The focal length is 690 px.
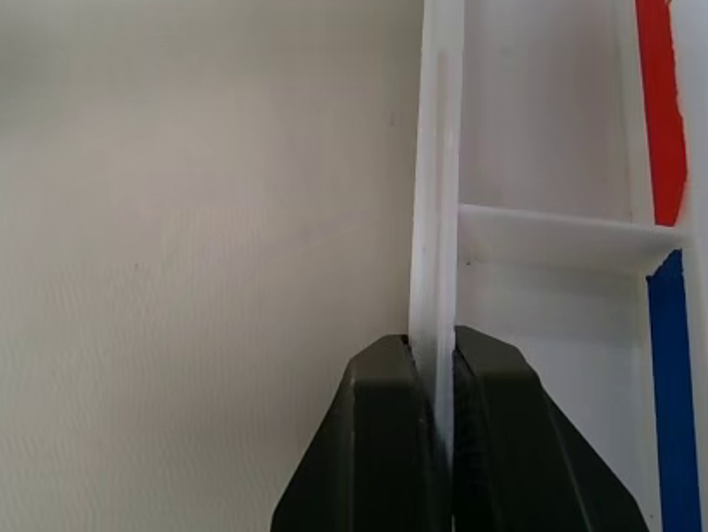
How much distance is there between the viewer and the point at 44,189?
11.4 centimetres

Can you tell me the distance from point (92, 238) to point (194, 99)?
0.03 meters

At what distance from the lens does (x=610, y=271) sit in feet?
0.35

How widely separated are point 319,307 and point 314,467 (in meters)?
0.04

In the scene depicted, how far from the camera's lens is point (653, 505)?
3.76 inches

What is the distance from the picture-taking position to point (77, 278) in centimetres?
10.8

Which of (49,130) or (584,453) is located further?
(49,130)

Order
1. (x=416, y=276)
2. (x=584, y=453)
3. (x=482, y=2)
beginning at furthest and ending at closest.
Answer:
(x=482, y=2)
(x=416, y=276)
(x=584, y=453)

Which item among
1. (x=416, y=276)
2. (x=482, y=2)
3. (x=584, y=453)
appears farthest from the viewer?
(x=482, y=2)

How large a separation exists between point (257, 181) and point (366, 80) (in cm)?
2.7

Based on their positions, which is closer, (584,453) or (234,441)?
(584,453)

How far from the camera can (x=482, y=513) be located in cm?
6.5

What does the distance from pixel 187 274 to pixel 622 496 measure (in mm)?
72

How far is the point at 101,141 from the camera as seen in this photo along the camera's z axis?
0.385ft

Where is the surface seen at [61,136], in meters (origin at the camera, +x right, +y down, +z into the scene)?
(-0.050, -0.022, 0.117)

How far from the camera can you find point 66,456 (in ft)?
0.32

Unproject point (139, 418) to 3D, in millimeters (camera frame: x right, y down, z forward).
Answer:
(-32, 22, 100)

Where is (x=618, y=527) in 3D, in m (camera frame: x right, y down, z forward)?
(0.024, 0.024, 0.060)

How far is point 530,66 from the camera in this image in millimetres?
121

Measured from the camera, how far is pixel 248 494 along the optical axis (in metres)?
0.10

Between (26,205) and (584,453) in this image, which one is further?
(26,205)

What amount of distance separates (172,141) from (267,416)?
50 mm

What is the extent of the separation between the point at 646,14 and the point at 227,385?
9.9cm
